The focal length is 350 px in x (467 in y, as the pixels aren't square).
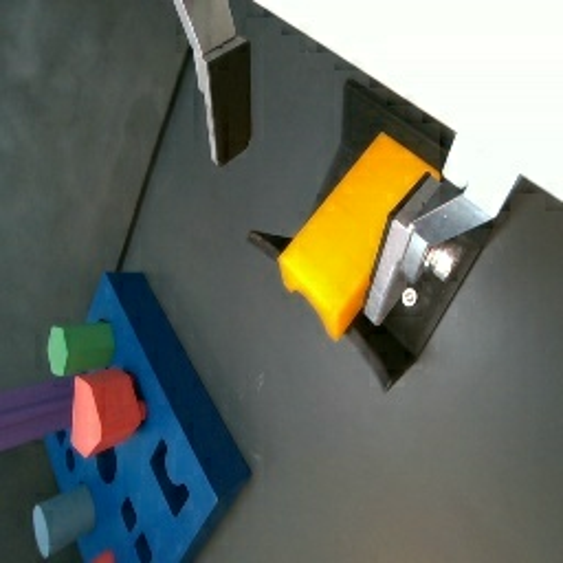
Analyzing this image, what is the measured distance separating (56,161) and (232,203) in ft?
0.707

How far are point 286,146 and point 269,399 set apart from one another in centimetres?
17.7

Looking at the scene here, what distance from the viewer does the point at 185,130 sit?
15.19 inches

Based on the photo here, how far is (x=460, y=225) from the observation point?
0.098 metres

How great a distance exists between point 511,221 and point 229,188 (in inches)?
9.51

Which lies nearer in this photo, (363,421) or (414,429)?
(414,429)

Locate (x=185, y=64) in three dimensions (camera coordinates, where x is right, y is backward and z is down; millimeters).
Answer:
(-100, -385, -185)

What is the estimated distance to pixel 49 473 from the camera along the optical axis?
0.493 metres

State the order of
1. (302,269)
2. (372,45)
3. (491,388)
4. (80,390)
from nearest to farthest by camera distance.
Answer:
(372,45) → (302,269) → (491,388) → (80,390)

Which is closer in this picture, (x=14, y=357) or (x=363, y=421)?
(x=363, y=421)

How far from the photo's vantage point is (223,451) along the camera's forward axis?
331mm

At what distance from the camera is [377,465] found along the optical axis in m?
0.270

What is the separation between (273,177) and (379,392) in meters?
0.170

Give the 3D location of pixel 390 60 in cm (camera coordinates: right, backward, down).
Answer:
(2.5, -7.3, -3.6)

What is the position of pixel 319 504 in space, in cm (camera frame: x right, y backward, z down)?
(3.9, -29.7, 14.4)

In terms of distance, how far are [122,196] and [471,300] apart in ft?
1.239

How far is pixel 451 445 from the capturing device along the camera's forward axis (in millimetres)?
241

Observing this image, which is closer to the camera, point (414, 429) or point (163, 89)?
point (414, 429)

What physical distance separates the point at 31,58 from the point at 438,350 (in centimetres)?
43.9

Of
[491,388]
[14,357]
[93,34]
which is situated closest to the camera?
[491,388]

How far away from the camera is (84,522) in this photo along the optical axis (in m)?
0.389

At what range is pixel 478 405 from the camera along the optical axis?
23.2 centimetres

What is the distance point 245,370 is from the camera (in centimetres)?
34.1
